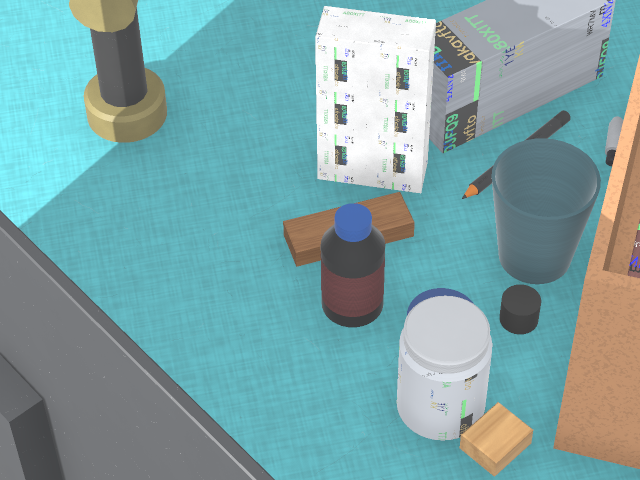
Q: distance between point x=399, y=237 and the plug near x=613, y=139 (meters)? Format: JSON
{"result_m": 0.23}
Measure the cup near x=542, y=192 to the cap near x=520, y=309, straight line. Answer in meters. Format: JSON
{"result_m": 0.12}
how far away is the cup near x=542, y=192 from the camera in this shot
Answer in meters. Format: JSON
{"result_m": 1.42}
What depth does the camera see the box near x=512, y=62 at (meters)? Format: JSON
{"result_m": 1.47}
please estimate depth for the plug near x=613, y=139
Answer in meters. Format: JSON
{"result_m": 1.50}
